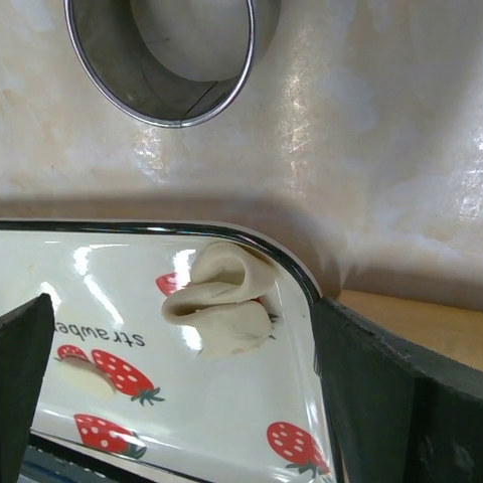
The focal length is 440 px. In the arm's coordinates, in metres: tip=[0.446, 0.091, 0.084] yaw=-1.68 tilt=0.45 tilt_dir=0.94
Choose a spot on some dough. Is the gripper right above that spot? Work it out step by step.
Dough: pixel (213, 306)
Spot straight below the gripper: (228, 229)
Error right in the image ≈ -0.006 m
Error up in the image ≈ -0.050 m
Image right, in the arm's axes = (cos(yaw), sin(yaw)) = (cos(-1.68), sin(-1.68)) = (-0.109, -0.994)
Image up, in the arm's axes = (-sin(yaw), cos(yaw)) = (0.994, -0.109)
Move = error right · image right + error up · image up = -0.006 · (-0.109, -0.994) + (-0.050) · (0.994, -0.109) = (-0.049, 0.011) m
Target = tip + move = (0.446, 0.091) + (-0.049, 0.011) = (0.397, 0.102) m
Distance to move = √((-0.049)² + 0.011²) = 0.050 m
Lined up (within 0.02 m)? 0.050 ≥ 0.02, so no
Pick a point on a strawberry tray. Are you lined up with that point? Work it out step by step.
Strawberry tray: pixel (216, 420)
Spot straight below the gripper: (228, 229)
Error right in the image ≈ -0.006 m
Error up in the image ≈ -0.190 m
Image right, in the arm's axes = (cos(yaw), sin(yaw)) = (cos(-1.68), sin(-1.68)) = (-0.109, -0.994)
Image up, in the arm's axes = (-sin(yaw), cos(yaw)) = (0.994, -0.109)
Move = error right · image right + error up · image up = -0.006 · (-0.109, -0.994) + (-0.190) · (0.994, -0.109) = (-0.188, 0.027) m
Target = tip + move = (0.446, 0.091) + (-0.188, 0.027) = (0.258, 0.118) m
Distance to move = √((-0.188)² + 0.027²) = 0.190 m
Lined up (within 0.02 m)? 0.190 ≥ 0.02, so no
